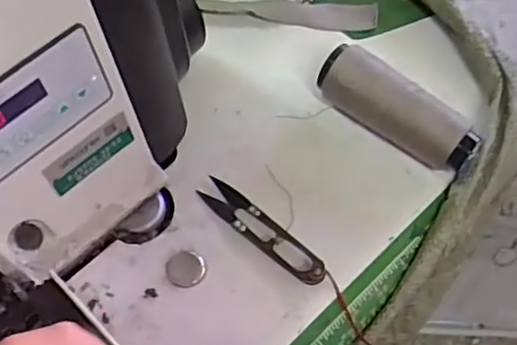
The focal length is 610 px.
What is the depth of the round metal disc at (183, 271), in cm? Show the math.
Opposite edges: (164, 269), (207, 269)
Real size: about 2.7 cm
Apparent size = 207 - 164 = 43 px
Depth = focal length * real size / apparent size = 610 * 2.7 / 43 = 38.3 cm
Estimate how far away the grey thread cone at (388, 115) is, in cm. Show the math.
Opposite edges: (325, 61), (469, 156)
Real size: about 11.4 cm
Apparent size = sqrt((469 - 325)^2 + (156 - 61)^2) = 173 px
Depth = focal length * real size / apparent size = 610 * 11.4 / 173 = 40.2 cm
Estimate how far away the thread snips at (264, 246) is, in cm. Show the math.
Opposite edges: (210, 178), (326, 273)
Real size: about 9.6 cm
Apparent size = sqrt((326 - 210)^2 + (273 - 178)^2) = 150 px
Depth = focal length * real size / apparent size = 610 * 9.6 / 150 = 39.0 cm
